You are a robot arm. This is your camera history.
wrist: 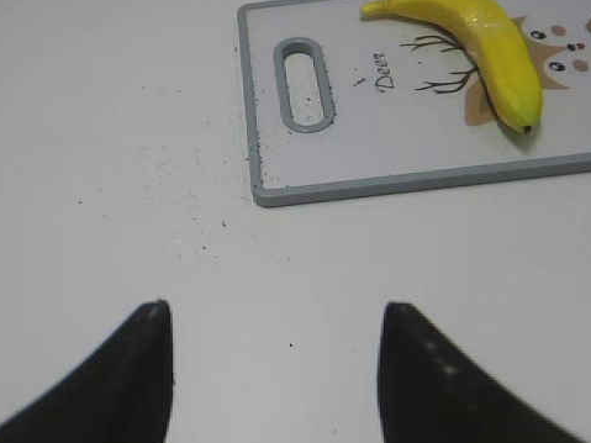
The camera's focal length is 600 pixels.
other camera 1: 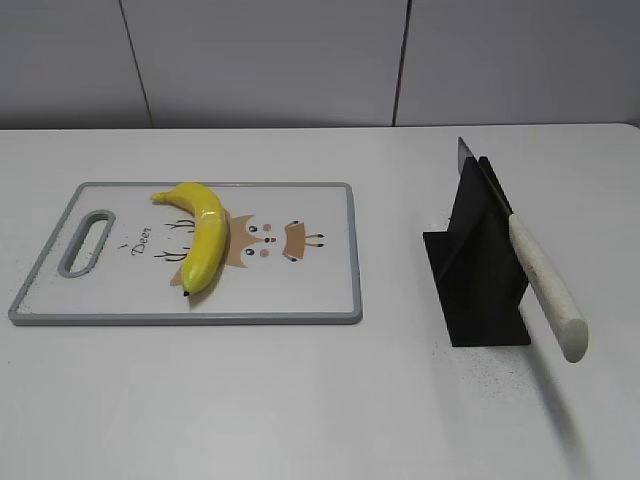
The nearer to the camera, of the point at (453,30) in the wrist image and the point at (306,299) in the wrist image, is the point at (306,299) in the wrist image.
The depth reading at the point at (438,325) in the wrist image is 36.1 centimeters.
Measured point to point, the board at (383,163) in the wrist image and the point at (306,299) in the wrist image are 11.7 centimeters apart.
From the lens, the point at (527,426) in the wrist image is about 8.0 centimeters away.
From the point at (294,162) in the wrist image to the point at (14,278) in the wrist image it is 20.9 centimeters.
